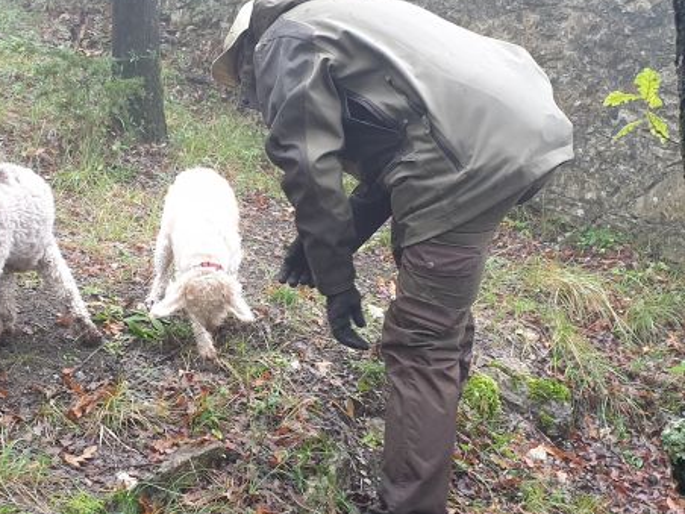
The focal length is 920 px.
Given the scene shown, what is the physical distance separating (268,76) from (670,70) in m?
4.94

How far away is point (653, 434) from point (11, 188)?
162 inches

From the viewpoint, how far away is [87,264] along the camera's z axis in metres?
6.02

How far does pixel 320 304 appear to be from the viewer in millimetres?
5903

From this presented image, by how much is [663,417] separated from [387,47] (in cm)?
345

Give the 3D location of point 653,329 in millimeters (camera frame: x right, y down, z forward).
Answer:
(2212, 526, 6856)

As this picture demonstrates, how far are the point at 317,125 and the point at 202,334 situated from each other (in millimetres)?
1676

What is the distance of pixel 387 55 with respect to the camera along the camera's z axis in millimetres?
3714

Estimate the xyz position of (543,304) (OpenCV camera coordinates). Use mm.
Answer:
(1420, 339, 6763)

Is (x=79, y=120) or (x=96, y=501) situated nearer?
(x=96, y=501)

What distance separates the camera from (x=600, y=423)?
5.83 m

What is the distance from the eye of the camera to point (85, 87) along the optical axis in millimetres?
7968

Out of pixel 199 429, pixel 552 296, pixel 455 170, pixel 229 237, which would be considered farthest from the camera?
pixel 552 296

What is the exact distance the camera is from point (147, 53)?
8.17 m

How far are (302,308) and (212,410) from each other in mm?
1335

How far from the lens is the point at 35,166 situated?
7357 mm

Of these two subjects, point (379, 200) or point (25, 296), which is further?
point (25, 296)

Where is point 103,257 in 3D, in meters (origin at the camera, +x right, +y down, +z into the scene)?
(-1.62, 0.00, 6.15)

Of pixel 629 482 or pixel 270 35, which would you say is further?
pixel 629 482

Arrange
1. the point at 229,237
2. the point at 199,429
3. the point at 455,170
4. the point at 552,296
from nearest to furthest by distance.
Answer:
the point at 455,170
the point at 199,429
the point at 229,237
the point at 552,296

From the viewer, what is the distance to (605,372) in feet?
19.9

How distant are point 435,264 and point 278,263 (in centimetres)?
305

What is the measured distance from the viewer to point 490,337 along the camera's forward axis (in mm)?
6131
